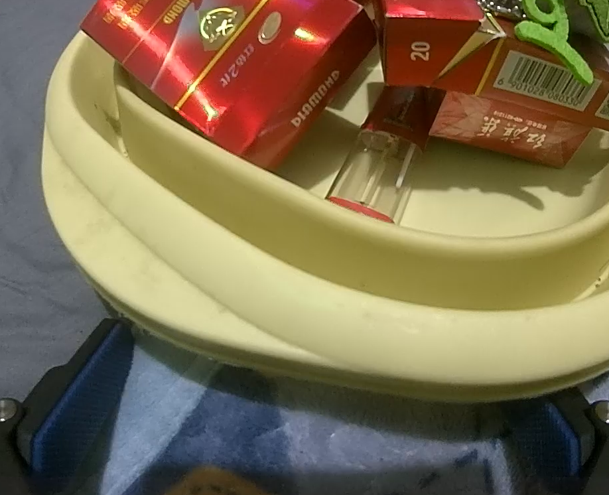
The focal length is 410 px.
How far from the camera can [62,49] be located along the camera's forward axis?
0.192m

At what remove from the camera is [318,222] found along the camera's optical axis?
84mm

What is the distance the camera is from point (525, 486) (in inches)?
3.27

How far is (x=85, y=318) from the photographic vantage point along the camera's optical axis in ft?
0.360

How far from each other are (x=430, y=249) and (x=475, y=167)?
0.066m

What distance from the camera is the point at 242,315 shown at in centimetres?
7.3

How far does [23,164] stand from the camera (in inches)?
5.60

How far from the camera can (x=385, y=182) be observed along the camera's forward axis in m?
0.118

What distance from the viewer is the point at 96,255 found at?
83 millimetres

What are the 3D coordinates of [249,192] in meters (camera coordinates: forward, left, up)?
(0.090, 0.012, 0.012)

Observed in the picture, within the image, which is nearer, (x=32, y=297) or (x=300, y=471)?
(x=300, y=471)

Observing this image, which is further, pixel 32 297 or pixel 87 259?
pixel 32 297

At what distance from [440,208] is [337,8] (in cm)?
6.6

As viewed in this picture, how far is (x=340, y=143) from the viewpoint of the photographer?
0.132m

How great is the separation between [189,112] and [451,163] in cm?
8.4

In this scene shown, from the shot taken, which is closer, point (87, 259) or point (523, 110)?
point (87, 259)

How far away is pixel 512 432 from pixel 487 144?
0.086 metres

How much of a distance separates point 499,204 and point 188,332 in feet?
0.329

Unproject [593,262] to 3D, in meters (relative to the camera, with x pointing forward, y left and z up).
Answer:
(0.084, -0.070, -0.005)

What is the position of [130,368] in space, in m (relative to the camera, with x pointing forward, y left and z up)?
(0.100, 0.046, -0.033)

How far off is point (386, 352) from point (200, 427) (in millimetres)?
55
